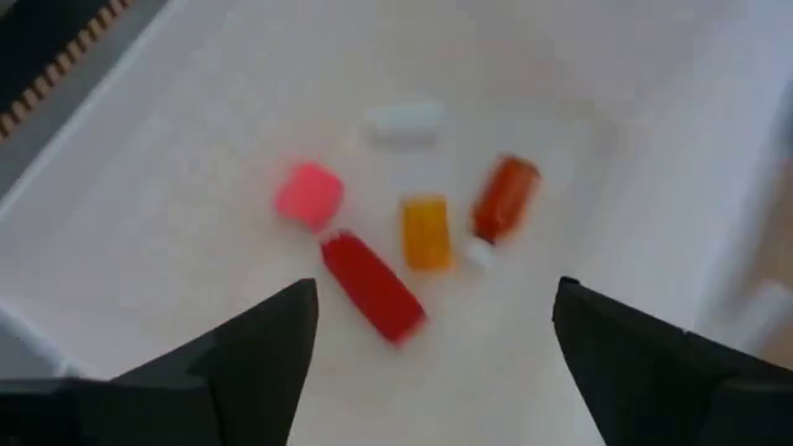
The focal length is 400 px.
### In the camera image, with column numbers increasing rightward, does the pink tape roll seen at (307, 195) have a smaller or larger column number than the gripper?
Smaller

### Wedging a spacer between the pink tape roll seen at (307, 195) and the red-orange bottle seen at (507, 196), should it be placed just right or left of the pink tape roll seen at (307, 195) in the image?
Right

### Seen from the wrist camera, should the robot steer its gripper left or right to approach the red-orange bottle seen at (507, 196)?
Right

